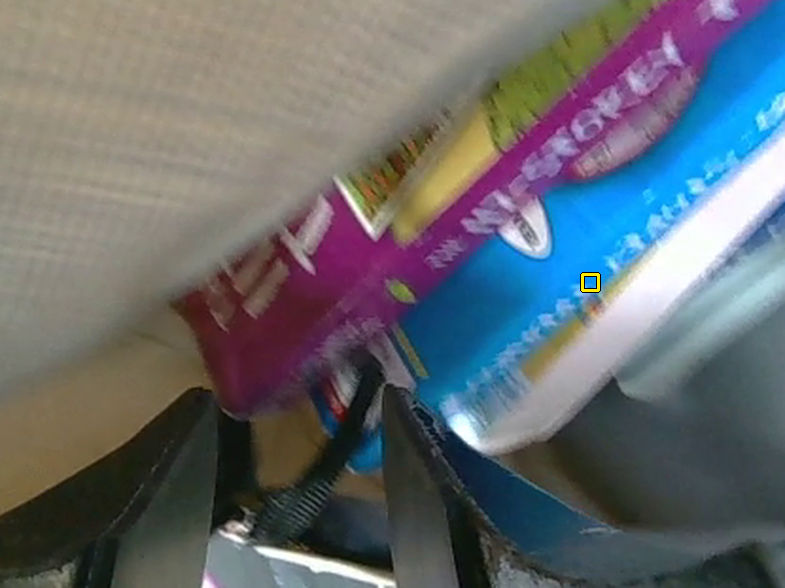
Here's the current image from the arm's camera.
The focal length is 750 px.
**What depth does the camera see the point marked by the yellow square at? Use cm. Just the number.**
13.1

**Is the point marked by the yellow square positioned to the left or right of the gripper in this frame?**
right

